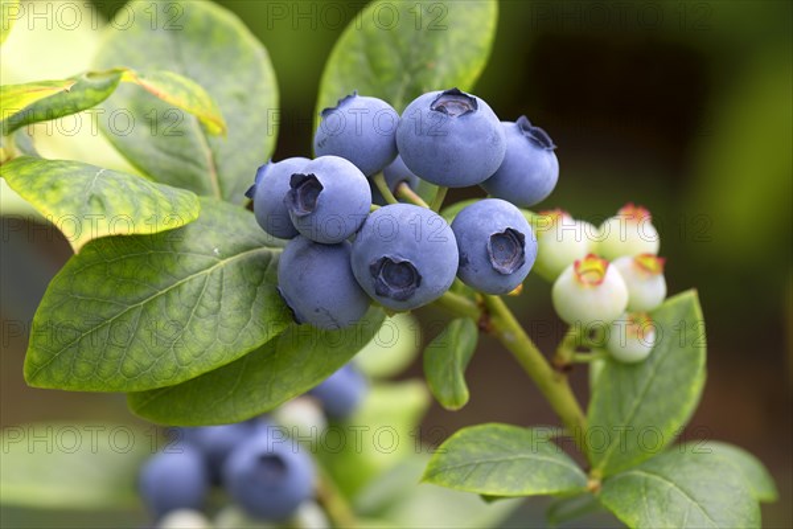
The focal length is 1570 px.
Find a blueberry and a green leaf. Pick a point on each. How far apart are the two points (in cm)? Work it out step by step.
Blueberry: pixel (451, 139), depth ≈ 22.7 cm
Green leaf: pixel (157, 306), depth ≈ 23.0 cm
Offset in the image plane ≈ 4.9 cm
Depth offset = 23.0 − 22.7 = 0.3 cm
Straight-line distance = √(offset in the image plane² + depth offset²) = √(4.9² + 0.3²) = 4.9 cm
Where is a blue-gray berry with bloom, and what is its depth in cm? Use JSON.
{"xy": [405, 257], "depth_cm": 22.0}
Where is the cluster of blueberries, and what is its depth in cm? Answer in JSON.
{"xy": [393, 229], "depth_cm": 22.1}
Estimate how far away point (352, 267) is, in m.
0.23
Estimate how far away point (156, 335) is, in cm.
22.7
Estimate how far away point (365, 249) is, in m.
0.22
